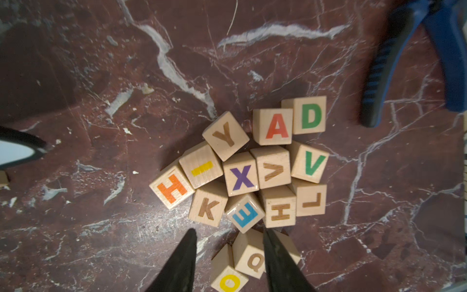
Prompt: How far in front of the end effector tip, along its axis, is the pale wooden letter block located at (210,198) (inches)? No need to be exact. Use a full sentence.
Response: The axial distance from the jaws to the pale wooden letter block located at (210,198) is 2 inches.

Prompt: Is the plain block located at (226,136) less than 7 inches away from the gripper tips or not?
Response: yes

Prompt: Would the gripper have to move left or right to meet the pale wooden letter block located at (210,198)? Use a full sentence.
Response: In the photo, the pale wooden letter block located at (210,198) is found to the left of the gripper.

